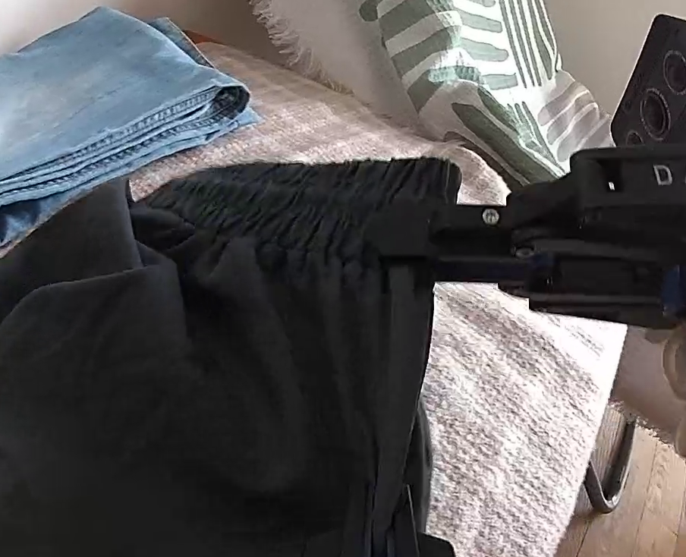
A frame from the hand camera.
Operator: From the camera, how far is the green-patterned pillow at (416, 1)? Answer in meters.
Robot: Around 0.440 m.
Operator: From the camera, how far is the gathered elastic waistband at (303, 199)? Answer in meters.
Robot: Around 0.179 m.
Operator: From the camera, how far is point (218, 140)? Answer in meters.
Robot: Around 0.340 m.
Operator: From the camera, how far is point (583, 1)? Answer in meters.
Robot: Around 0.751 m.
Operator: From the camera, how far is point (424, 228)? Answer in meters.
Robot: Around 0.144 m.
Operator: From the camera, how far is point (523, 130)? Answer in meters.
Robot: Around 0.455 m.
